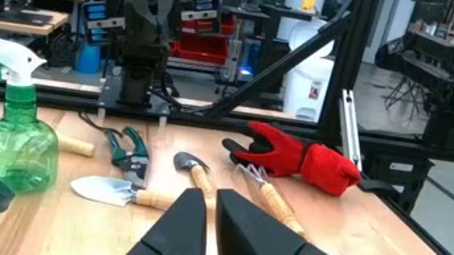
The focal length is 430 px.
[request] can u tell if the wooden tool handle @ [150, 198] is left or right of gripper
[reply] Easy: left.
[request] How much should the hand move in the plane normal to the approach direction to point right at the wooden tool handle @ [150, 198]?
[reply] The gripper should go 0.037 m left and 0.175 m down.
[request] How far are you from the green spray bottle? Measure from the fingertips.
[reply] About 0.386 m from the green spray bottle.
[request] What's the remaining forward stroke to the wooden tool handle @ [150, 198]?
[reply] Something like 0.334 m.
